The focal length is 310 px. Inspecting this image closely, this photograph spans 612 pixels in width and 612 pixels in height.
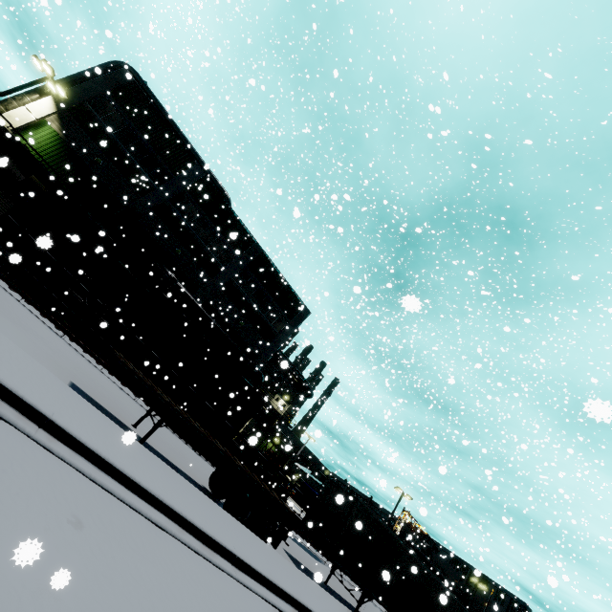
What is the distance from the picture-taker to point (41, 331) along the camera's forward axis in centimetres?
1187

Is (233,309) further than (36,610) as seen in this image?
Yes

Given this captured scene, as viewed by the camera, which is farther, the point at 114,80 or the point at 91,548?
the point at 114,80

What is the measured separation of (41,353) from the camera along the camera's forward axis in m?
10.4

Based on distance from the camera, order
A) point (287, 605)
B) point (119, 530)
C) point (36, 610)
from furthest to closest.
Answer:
point (287, 605)
point (119, 530)
point (36, 610)

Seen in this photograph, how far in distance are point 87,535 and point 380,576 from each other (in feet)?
53.9

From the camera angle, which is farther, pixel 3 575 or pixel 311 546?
pixel 311 546

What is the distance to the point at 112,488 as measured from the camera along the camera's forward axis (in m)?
5.39

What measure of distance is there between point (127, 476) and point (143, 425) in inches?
331

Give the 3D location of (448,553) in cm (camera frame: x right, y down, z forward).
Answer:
(3460, 6023, 7456)

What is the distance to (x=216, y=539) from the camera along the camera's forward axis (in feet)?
22.0

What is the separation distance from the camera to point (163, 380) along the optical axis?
19500mm

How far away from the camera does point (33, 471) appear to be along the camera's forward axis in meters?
4.18

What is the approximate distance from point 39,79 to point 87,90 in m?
2.70

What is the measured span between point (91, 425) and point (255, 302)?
2221 cm

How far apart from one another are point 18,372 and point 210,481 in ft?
30.6

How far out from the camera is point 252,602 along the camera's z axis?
6.26 m

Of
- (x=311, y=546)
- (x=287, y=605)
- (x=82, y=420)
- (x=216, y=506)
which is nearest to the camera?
(x=82, y=420)

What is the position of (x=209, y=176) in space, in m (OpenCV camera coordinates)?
(-8.54, -11.52, 27.20)

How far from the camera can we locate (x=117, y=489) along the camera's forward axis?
5.49 meters

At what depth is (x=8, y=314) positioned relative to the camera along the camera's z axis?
1095cm

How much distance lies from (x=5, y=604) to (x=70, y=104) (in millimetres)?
28447

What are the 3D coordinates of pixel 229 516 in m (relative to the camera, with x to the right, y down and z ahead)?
(-2.37, 6.48, 9.41)
